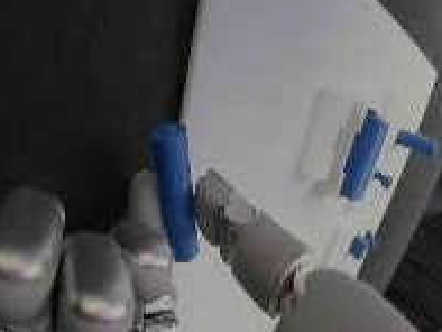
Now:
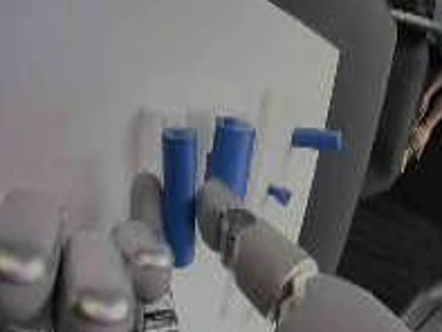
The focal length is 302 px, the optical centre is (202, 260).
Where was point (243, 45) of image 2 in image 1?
[382, 55]
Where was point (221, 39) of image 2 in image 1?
[372, 47]
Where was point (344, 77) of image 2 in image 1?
[436, 94]
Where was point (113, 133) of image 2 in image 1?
[308, 94]
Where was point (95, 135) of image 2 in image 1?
[299, 92]
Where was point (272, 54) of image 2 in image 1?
[396, 66]
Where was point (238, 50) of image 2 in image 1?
[379, 58]
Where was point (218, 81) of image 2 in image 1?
[365, 78]
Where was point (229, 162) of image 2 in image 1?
[371, 139]
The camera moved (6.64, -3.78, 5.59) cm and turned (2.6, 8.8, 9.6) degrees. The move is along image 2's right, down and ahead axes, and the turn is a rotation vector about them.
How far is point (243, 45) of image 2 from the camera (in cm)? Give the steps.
Same point in image 1: (382, 55)
Lens distortion: too large to triangulate
Estimated depth ~ 17.2 cm
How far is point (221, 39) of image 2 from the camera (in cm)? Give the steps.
Same point in image 1: (372, 47)
Lens distortion: too large to triangulate
Estimated depth ~ 15.7 cm
